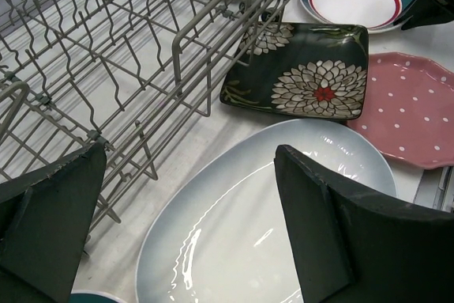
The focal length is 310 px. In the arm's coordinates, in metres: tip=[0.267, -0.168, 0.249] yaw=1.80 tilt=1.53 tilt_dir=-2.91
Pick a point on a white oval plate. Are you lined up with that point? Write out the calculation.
White oval plate: at (216, 245)
Spot straight below the gripper: (205, 260)
Gap right in the picture ≈ 0.013 m
Gap up in the picture ≈ 0.015 m
Picture right, in the arm's axes = (cos(yaw), sin(yaw)) = (cos(1.80), sin(1.80)) = (-0.227, 0.974)
Picture up, in the arm's axes = (-sin(yaw), cos(yaw)) = (-0.974, -0.227)
Move = gap right · picture right + gap up · picture up = 0.013 · (-0.227, 0.974) + 0.015 · (-0.974, -0.227) = (-0.018, 0.009) m
New position = tip + move = (0.267, -0.168) + (-0.018, 0.009) = (0.249, -0.159) m
Distance to move = √((-0.018)² + 0.009²) = 0.02012 m
Lined up (within 0.02 m)? 0.02012 ≥ 0.02, so no
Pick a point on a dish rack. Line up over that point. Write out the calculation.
Dish rack: at (97, 45)
Spot straight below the gripper: (205, 260)
Gap right in the picture ≈ -0.185 m
Gap up in the picture ≈ 0.343 m
Picture right, in the arm's axes = (cos(yaw), sin(yaw)) = (cos(1.80), sin(1.80)) = (-0.227, 0.974)
Picture up, in the arm's axes = (-sin(yaw), cos(yaw)) = (-0.974, -0.227)
Move = gap right · picture right + gap up · picture up = -0.185 · (-0.227, 0.974) + 0.343 · (-0.974, -0.227) = (-0.292, -0.258) m
New position = tip + move = (0.267, -0.168) + (-0.292, -0.258) = (-0.025, -0.426) m
Distance to move = √((-0.292)² + (-0.258)²) = 0.390 m
Lined up already (within 0.02 m)? 0.390 ≥ 0.02, so no
